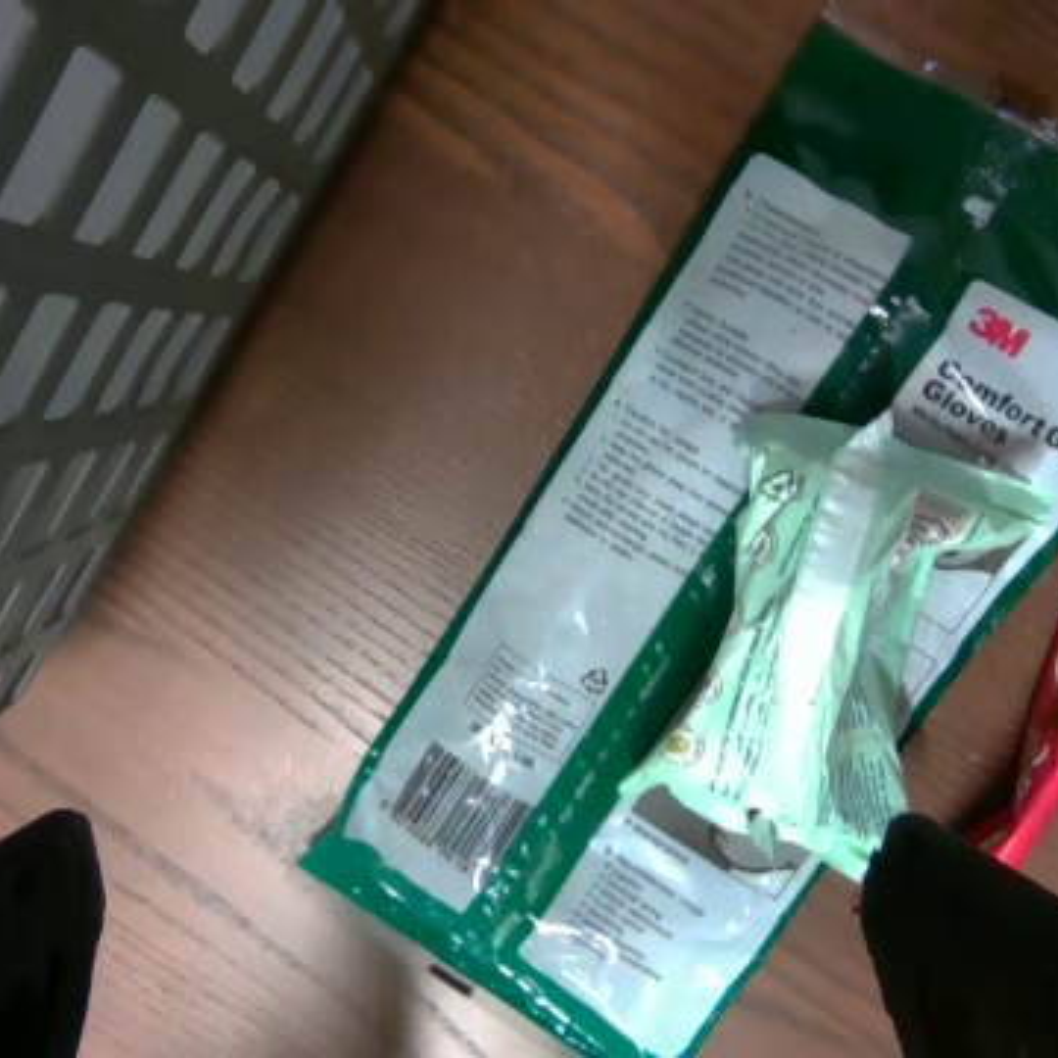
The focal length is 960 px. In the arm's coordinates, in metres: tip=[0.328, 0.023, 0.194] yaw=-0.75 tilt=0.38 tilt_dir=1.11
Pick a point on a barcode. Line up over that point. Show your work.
Barcode: at (462, 818)
Going straight down, the gripper lands at: (543, 588)
Offset right in the image ≈ -0.024 m
Offset up in the image ≈ -0.073 m
Image right, in the arm's axes = (cos(yaw), sin(yaw)) = (cos(-0.75), sin(-0.75)) = (0.732, -0.682)
Image up, in the arm's axes = (-sin(yaw), cos(yaw)) = (0.682, 0.732)
Move = offset right × image right + offset up × image up = -0.024 × (0.732, -0.682) + (-0.073) × (0.682, 0.732) = (-0.067, -0.037) m
Target = tip + move = (0.328, 0.023) + (-0.067, -0.037) = (0.261, -0.014) m
Distance to move = √((-0.067)² + (-0.037)²) = 0.077 m
Lined up already (within 0.02 m)? 0.077 ≥ 0.02, so no
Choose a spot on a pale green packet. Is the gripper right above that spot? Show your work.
Pale green packet: at (777, 759)
Going straight down, the gripper lands at: (543, 588)
Offset right in the image ≈ 0.062 m
Offset up in the image ≈ -0.037 m
Image right, in the arm's axes = (cos(yaw), sin(yaw)) = (cos(-0.75), sin(-0.75)) = (0.732, -0.682)
Image up, in the arm's axes = (-sin(yaw), cos(yaw)) = (0.682, 0.732)
Move = offset right × image right + offset up × image up = 0.062 × (0.732, -0.682) + (-0.037) × (0.682, 0.732) = (0.020, -0.069) m
Target = tip + move = (0.328, 0.023) + (0.020, -0.069) = (0.348, -0.046) m
Distance to move = √(0.020² + (-0.069)²) = 0.072 m
Lined up (within 0.02 m)? 0.072 ≥ 0.02, so no
